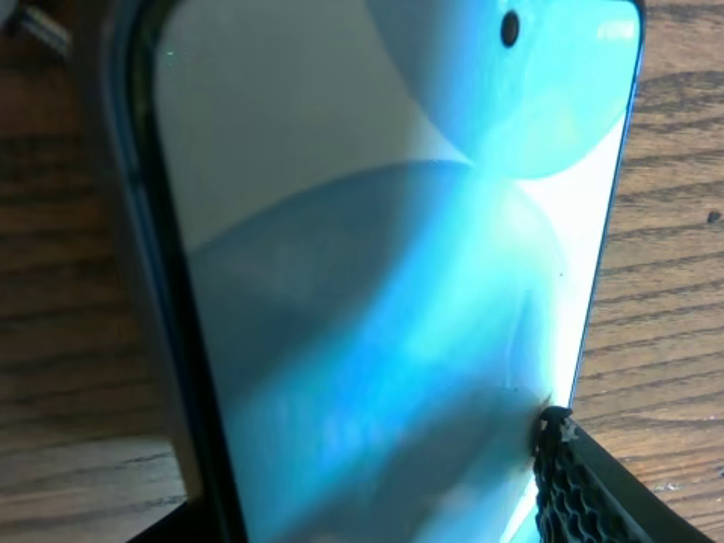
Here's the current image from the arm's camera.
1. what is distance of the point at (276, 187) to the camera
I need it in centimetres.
~6.5 cm.
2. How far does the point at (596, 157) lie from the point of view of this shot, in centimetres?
~7.9 cm.
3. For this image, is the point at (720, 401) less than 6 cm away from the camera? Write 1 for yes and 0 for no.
0
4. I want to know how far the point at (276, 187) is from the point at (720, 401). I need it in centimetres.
~13.3 cm.
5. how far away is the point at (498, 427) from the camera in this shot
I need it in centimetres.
~9.3 cm.
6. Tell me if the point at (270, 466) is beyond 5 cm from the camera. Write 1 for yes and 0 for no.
1
